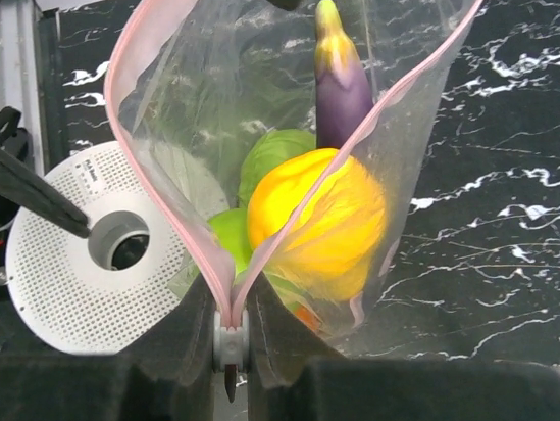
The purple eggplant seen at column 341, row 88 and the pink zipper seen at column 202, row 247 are 15 cm apart.
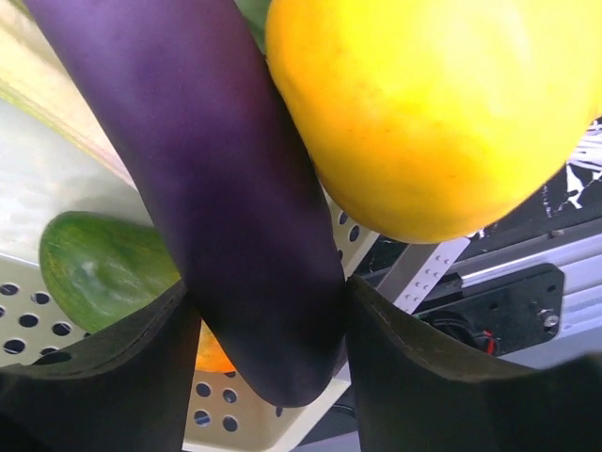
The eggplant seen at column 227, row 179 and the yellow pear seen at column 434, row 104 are 5 cm apart.
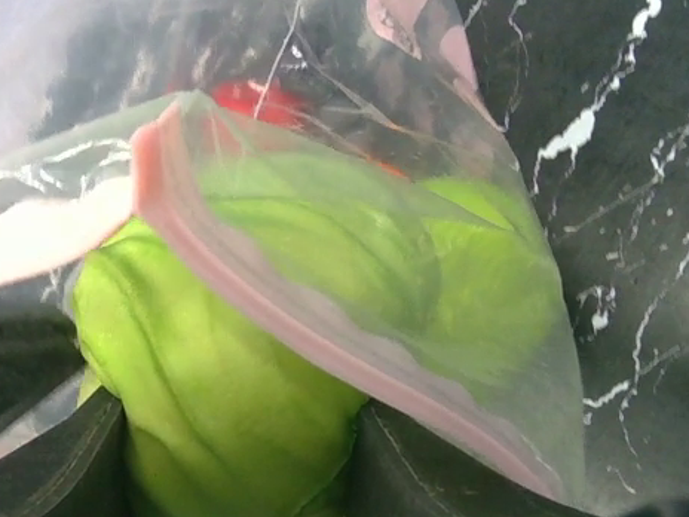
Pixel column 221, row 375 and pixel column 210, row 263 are 2 cm apart.
